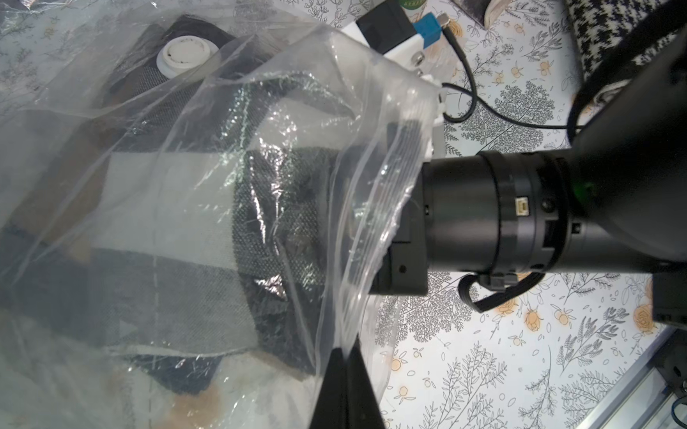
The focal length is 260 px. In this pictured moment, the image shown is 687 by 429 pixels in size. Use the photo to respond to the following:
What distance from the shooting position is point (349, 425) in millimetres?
66

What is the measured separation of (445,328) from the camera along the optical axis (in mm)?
290

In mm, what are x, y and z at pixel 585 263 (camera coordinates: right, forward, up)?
(103, 113, -20)

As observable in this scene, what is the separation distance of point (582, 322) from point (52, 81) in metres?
0.658

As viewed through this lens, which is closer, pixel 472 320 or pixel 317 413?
pixel 317 413

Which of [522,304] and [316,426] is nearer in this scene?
[316,426]

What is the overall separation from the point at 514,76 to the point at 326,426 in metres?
0.446

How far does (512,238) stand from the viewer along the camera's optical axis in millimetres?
112

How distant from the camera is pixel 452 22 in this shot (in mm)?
370

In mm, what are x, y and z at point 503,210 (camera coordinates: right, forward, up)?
(67, 112, 2)

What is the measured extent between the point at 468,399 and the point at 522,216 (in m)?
0.252

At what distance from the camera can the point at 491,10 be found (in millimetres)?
360

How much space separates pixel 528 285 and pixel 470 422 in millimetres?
229

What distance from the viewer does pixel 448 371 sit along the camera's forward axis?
282mm

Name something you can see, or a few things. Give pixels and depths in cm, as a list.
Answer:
- small round white valve cap (184,56): 27.0 cm

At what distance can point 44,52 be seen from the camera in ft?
0.973

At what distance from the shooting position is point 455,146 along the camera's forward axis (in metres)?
0.333

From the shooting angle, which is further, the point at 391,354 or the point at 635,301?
the point at 635,301
